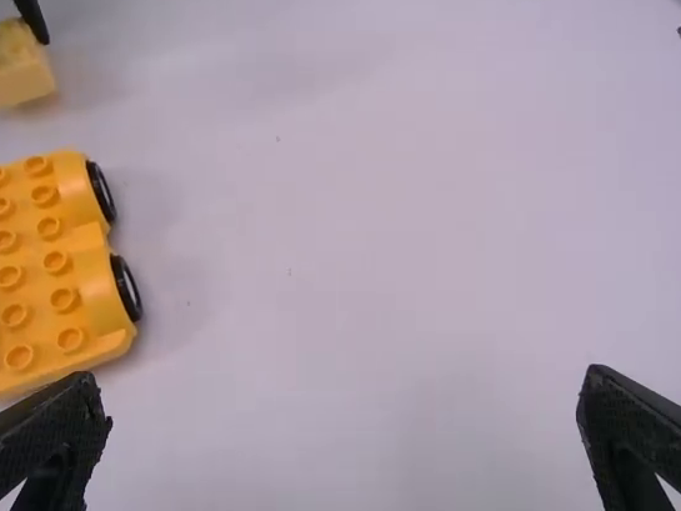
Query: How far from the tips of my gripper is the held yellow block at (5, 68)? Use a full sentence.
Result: Right now, the held yellow block at (5, 68) is 222 millimeters from the gripper tips.
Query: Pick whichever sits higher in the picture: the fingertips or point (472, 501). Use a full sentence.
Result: The fingertips are higher in the picture.
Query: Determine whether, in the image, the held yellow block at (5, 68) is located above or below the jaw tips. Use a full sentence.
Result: The held yellow block at (5, 68) appears above the jaw tips in the image.
